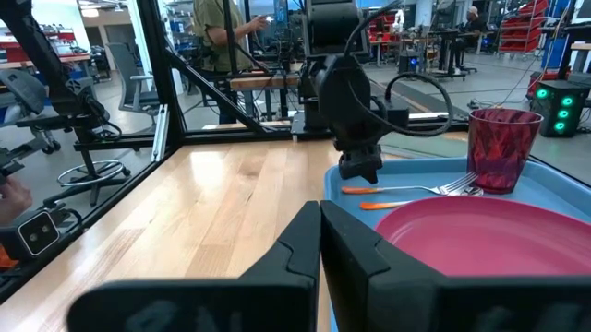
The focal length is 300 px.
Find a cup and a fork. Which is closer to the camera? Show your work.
Cup: at (503, 128), depth ≈ 41.7 cm
Fork: at (463, 183), depth ≈ 48.6 cm
Comparison: 41.7 < 48.6
Closer to the camera: cup
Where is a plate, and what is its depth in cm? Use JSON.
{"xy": [487, 236], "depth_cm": 34.7}
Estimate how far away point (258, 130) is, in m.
0.759
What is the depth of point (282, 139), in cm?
75.0
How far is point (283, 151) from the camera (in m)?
0.672
